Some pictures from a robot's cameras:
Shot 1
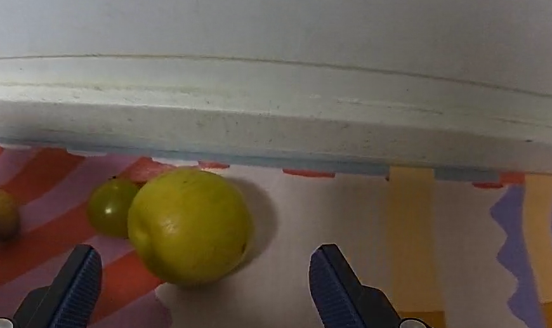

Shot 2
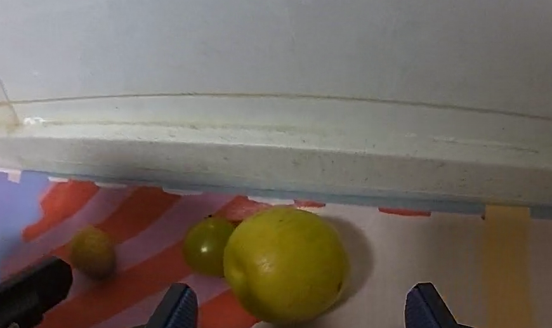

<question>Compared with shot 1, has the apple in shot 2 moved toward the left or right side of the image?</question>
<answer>right</answer>
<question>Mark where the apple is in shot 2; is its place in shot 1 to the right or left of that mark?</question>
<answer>left</answer>
